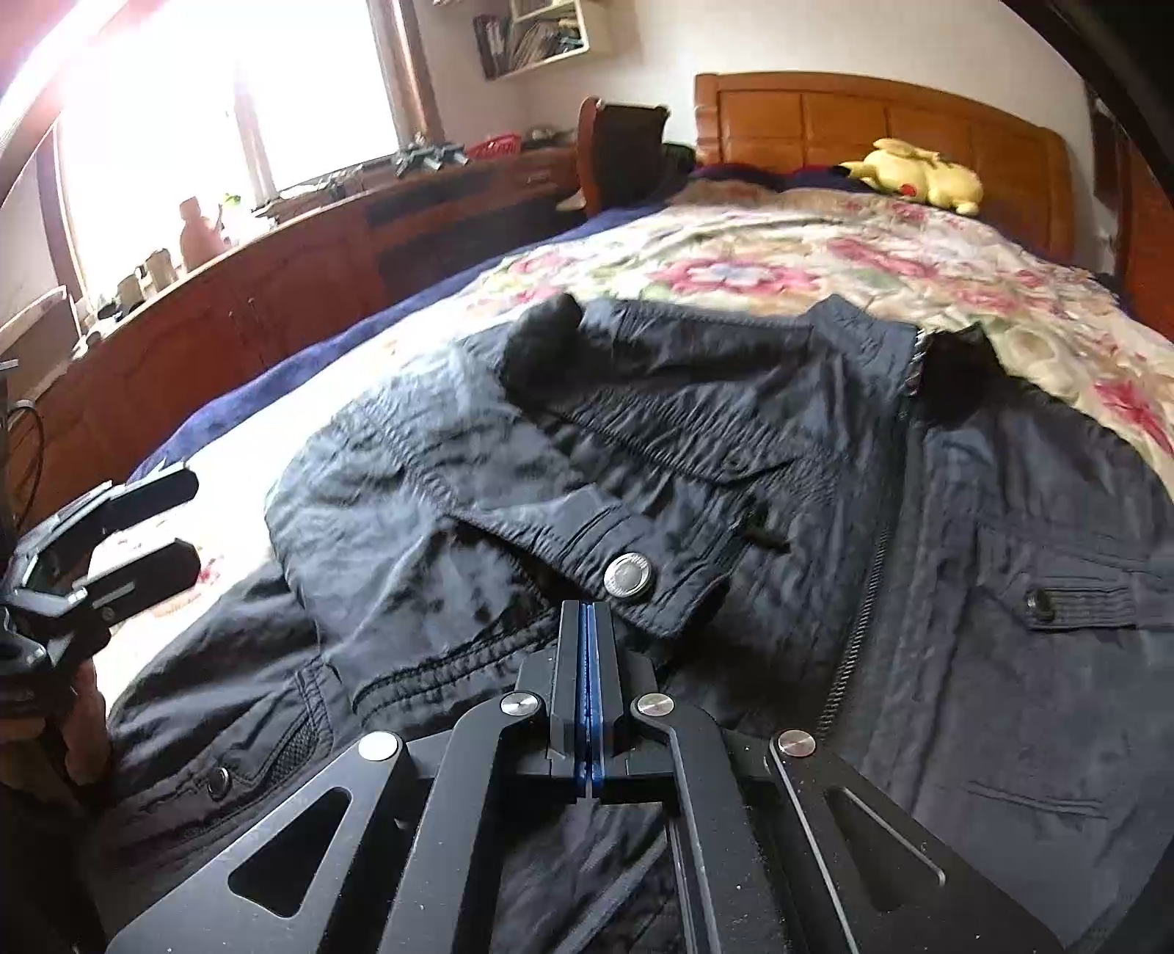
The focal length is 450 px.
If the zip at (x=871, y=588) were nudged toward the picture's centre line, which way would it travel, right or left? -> Left.
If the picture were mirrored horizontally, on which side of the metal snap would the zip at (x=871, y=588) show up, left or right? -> Left.
